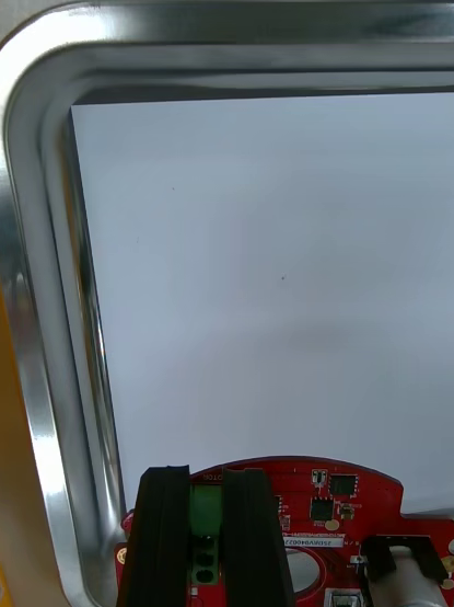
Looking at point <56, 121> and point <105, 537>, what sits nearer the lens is point <56, 121>.
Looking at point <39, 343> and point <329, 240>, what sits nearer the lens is point <39, 343>.
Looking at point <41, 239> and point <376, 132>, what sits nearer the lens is point <41, 239>.
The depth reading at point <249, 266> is 17.7 cm.
